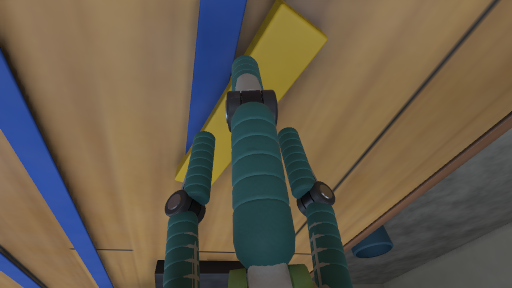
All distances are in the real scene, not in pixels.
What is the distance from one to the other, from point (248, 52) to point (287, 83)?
0.036m

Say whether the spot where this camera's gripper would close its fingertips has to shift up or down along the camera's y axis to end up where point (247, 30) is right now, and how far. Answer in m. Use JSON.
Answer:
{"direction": "up", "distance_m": 0.071}

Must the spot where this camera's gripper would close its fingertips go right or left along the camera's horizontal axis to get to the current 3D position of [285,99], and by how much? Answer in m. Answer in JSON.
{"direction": "right", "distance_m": 0.031}

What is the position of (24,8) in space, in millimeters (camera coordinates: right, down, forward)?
(-142, -83, 138)

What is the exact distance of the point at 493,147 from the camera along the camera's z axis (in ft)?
5.385

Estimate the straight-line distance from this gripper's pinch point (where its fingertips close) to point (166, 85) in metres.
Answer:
0.092

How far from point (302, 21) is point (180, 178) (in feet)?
0.598

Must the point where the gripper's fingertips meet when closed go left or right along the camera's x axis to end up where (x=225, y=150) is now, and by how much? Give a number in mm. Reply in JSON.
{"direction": "left", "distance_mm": 24}

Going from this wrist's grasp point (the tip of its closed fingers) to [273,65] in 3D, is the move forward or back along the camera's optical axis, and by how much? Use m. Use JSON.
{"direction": "forward", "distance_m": 0.027}

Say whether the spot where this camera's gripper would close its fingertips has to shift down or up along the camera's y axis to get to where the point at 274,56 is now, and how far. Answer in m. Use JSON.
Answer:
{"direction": "up", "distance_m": 0.051}

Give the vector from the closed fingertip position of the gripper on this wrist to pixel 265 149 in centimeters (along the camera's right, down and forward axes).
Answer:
(0.8, 1.1, -7.4)

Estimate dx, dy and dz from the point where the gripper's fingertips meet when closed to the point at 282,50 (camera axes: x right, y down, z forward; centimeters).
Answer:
(2.3, -5.4, 2.0)

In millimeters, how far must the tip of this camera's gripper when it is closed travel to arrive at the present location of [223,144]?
80

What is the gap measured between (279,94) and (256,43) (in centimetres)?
4.2

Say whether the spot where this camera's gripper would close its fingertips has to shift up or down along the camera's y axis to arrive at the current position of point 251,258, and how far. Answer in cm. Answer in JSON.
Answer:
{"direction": "down", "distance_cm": 3.2}

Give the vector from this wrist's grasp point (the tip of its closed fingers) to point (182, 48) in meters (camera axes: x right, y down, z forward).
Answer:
(-0.048, -0.060, 0.031)

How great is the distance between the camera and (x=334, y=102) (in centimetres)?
20.6

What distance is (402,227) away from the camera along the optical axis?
2.490m

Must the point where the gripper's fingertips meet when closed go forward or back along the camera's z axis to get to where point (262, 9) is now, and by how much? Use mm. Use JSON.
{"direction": "forward", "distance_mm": 18}

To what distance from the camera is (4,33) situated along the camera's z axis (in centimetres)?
14.6
